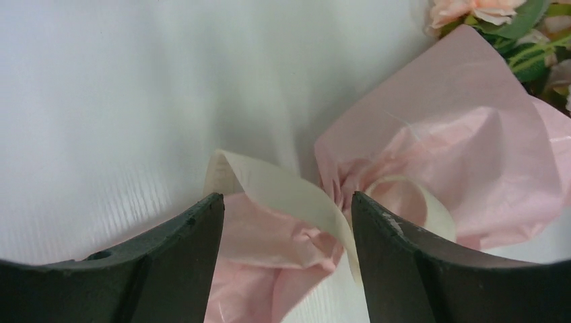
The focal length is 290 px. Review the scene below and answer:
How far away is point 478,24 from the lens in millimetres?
228

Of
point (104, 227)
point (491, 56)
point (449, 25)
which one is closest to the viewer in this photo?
point (491, 56)

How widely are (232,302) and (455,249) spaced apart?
17.5 centimetres

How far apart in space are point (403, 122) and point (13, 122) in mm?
253

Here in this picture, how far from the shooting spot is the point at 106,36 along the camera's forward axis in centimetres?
20.4

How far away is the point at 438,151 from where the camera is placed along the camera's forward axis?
169 millimetres

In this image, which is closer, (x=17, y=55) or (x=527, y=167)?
(x=527, y=167)

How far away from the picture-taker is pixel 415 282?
0.238ft

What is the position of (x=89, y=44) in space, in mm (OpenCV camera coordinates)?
(-141, -83, 202)

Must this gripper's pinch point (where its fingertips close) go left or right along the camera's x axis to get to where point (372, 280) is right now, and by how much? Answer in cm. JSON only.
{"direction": "right", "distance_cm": 3.3}

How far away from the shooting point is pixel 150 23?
211mm

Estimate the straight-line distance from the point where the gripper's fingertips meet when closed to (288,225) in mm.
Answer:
54

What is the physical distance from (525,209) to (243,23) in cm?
22.2

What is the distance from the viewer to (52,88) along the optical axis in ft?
0.65

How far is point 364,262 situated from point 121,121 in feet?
0.62

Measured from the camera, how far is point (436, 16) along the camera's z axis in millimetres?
250

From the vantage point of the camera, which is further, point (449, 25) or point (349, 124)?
point (449, 25)

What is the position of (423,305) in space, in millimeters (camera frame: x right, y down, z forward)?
(32, 34, 68)

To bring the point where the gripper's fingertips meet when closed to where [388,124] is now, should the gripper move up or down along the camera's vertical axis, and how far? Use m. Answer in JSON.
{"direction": "up", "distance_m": 0.042}

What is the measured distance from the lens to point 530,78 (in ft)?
0.77

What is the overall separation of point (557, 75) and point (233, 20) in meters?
0.26

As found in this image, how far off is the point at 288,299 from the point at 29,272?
18.2 cm

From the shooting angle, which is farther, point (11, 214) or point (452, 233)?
point (11, 214)

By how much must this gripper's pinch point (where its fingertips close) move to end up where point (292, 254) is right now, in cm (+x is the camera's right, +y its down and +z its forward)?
(0.4, 4.2, 4.1)

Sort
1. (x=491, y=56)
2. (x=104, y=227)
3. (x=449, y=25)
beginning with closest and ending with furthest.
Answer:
(x=491, y=56) → (x=104, y=227) → (x=449, y=25)

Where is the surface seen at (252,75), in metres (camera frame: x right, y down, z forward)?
(-0.029, -0.069, 0.229)

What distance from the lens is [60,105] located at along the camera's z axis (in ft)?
0.65
